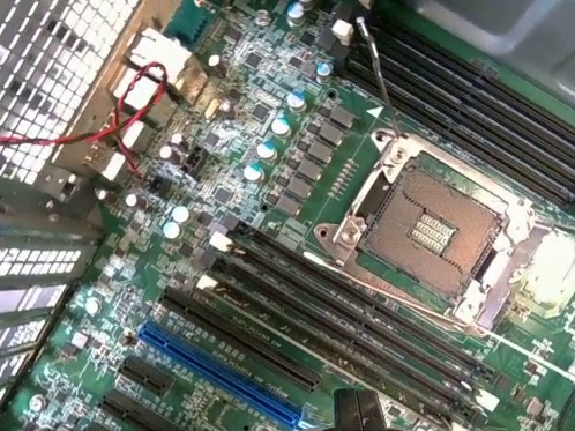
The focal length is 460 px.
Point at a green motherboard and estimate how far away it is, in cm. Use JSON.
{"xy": [567, 298], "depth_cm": 23.0}
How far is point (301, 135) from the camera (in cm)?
23.0
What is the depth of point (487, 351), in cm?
23.0
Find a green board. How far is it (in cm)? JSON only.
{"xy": [135, 264], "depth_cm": 23.3}
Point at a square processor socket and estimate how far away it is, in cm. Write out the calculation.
Pixel: (431, 230)
Opposite edges: (383, 204), (482, 260)
Size in pixels = √((482 - 383)² + (260 - 204)²) = 114 px
Real size ≈ 5.7 cm
Distance = focal length × real size / size in pixels = 460 × 5.7 / 114 = 23.0 cm
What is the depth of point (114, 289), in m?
0.233
